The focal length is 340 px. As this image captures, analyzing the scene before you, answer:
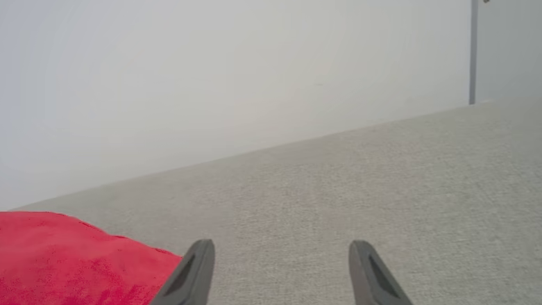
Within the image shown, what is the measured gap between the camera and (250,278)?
0.238 meters

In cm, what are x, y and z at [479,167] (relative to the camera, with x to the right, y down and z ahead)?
(17.5, 1.3, 28.4)

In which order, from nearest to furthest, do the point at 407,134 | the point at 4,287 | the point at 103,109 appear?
the point at 4,287
the point at 407,134
the point at 103,109

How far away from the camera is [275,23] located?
579mm

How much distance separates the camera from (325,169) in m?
0.347

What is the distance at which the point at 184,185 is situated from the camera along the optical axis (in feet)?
1.355

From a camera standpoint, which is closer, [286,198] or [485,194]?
[485,194]

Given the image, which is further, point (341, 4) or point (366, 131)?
point (341, 4)

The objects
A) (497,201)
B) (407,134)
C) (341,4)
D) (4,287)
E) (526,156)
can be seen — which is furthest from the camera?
(341,4)

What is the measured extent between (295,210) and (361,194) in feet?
0.192

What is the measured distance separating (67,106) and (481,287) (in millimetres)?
733

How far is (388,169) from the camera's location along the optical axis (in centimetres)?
31.6

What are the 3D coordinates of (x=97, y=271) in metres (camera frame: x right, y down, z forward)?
(-0.121, 0.083, 0.233)

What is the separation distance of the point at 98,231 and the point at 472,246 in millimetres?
288

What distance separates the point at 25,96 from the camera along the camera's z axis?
26.80 inches

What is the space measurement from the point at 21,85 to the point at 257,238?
0.641 m

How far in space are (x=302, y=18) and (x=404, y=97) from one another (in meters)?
0.221

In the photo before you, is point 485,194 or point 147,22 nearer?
point 485,194

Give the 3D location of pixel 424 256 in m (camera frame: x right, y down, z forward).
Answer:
(0.100, 0.067, 0.216)

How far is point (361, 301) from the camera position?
0.279 feet

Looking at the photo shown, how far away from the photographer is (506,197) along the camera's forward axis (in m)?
0.244

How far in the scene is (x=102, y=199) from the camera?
0.455 m

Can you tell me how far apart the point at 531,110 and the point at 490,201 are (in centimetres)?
18.4
